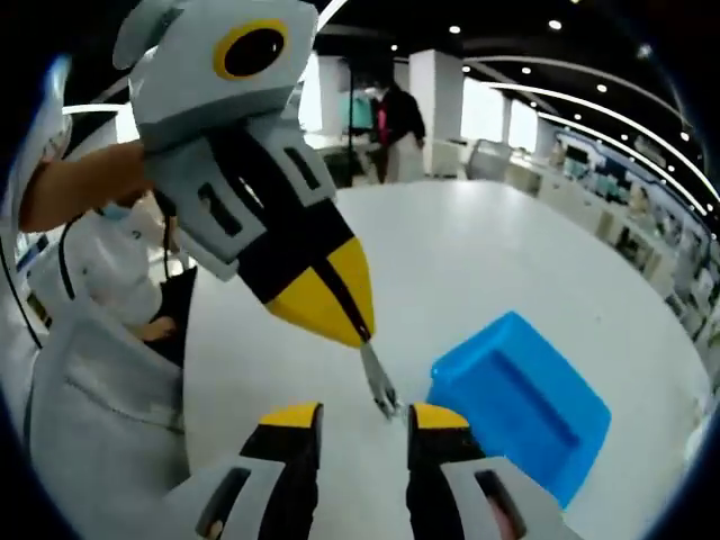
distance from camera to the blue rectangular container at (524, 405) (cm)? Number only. 18.1
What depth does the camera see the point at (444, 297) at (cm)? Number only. 31.5
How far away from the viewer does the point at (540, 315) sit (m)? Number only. 0.282
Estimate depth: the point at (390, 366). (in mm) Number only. 234
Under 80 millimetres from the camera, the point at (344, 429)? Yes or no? No.
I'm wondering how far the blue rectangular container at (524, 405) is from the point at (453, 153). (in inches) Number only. 137.8
